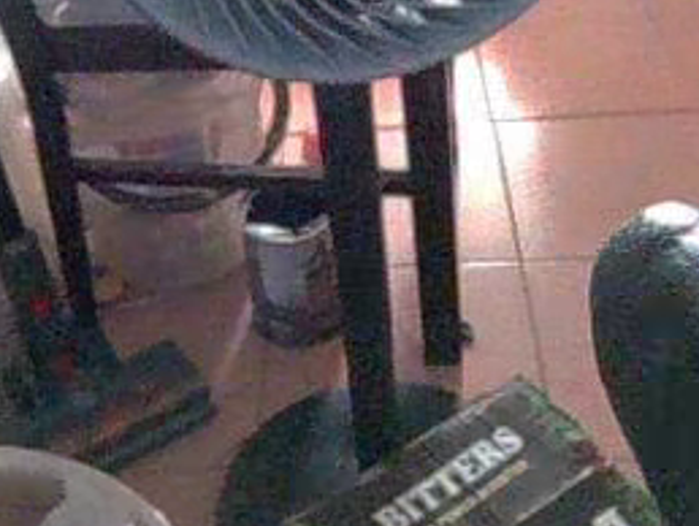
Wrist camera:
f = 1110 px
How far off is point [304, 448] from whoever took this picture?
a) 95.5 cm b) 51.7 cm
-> a)
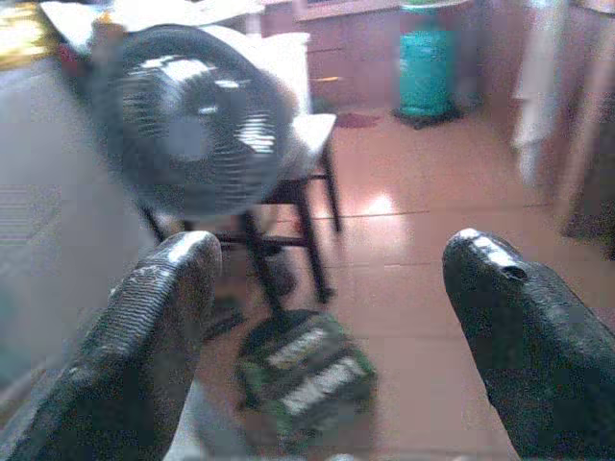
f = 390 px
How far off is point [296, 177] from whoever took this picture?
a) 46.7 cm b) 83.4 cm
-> b)
